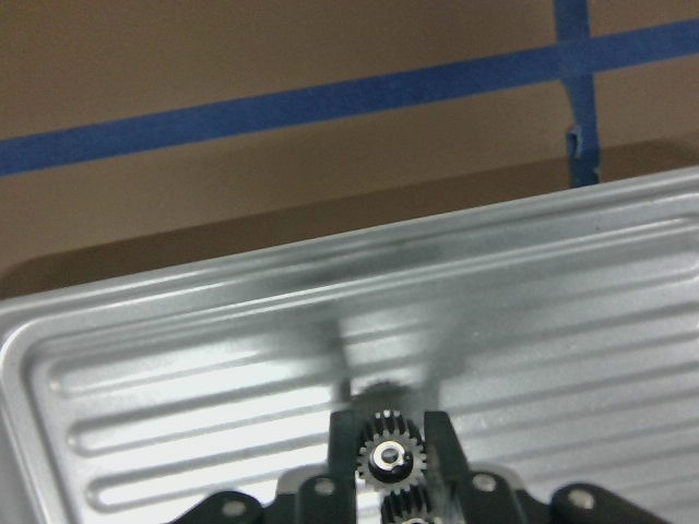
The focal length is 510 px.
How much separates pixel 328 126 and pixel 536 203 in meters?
0.064

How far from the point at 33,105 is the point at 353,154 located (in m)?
0.092

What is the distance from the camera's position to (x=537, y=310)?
0.157m

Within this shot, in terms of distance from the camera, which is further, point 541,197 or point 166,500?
point 166,500

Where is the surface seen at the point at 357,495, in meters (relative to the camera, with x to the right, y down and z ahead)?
(0.001, 0.051, 0.111)

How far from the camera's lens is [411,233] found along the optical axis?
15.1 centimetres

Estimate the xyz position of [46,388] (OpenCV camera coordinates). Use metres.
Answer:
(-0.093, 0.039, 0.155)

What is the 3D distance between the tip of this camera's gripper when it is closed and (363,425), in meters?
0.017

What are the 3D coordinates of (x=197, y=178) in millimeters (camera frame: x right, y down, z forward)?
(-45, -24, 148)

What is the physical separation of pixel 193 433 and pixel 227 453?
12 mm

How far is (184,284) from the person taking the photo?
5.91 inches

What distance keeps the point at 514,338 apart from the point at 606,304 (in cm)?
3.0

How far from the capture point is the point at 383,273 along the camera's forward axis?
0.153 metres

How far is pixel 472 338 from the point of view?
0.517ft

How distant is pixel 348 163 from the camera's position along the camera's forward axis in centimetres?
14.9

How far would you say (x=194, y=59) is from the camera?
143mm

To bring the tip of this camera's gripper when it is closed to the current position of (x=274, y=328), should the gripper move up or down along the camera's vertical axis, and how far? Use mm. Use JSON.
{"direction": "up", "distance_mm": 38}

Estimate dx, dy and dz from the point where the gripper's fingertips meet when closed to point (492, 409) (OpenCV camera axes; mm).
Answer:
(33, -11, 1)

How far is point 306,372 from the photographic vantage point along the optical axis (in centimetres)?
15.7

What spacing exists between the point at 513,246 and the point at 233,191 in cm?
8.5

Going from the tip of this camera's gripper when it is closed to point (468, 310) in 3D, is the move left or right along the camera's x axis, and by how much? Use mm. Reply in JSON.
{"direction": "right", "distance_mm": 24}

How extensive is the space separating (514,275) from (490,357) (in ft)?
0.088

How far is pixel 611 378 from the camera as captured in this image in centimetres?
16.2
